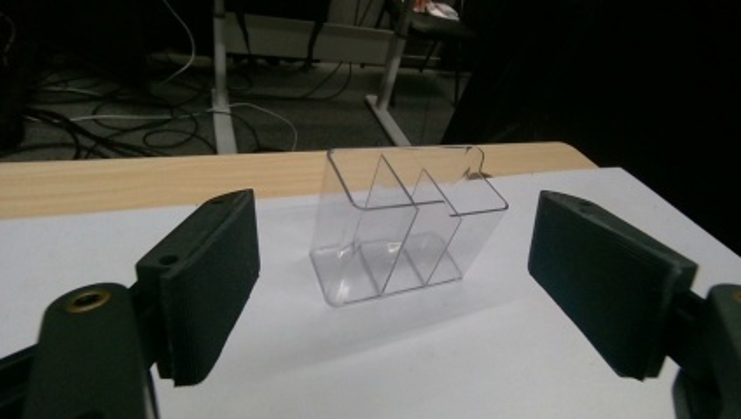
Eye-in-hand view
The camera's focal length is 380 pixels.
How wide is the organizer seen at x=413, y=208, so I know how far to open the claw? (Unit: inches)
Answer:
5.5 in
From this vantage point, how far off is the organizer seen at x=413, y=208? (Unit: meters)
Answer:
0.242 m
